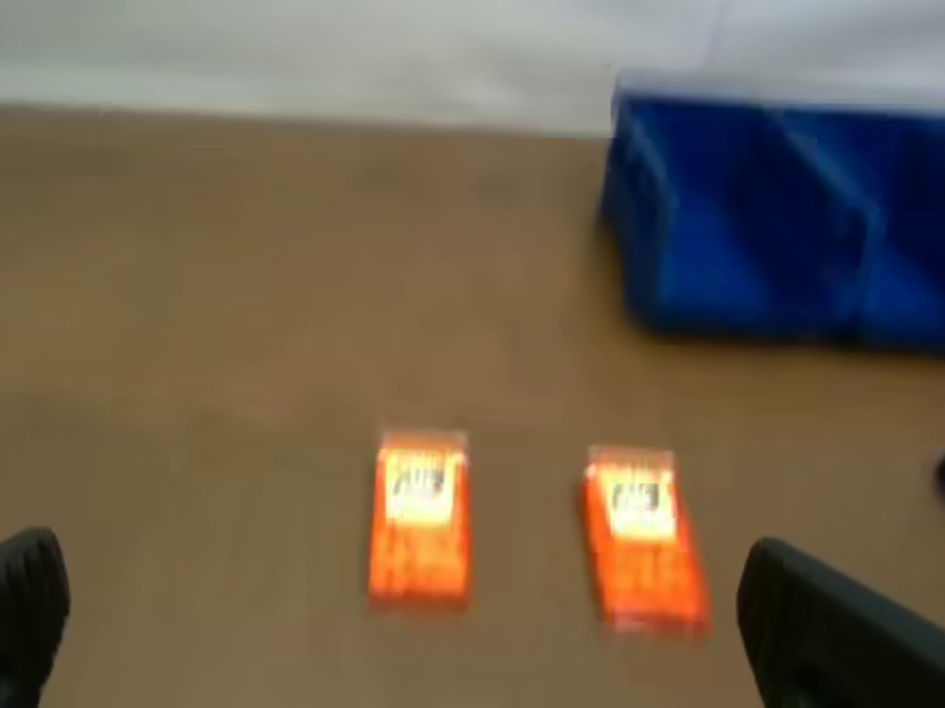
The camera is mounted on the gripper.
**Question:** If the camera pans left, will the blue three-compartment tray at (870, 225) drift toward the middle of the frame?
**Answer:** no

**Question:** I want a half-size crop that excludes the blue three-compartment tray at (870, 225). Which half do I discard, left or right?
**Answer:** right

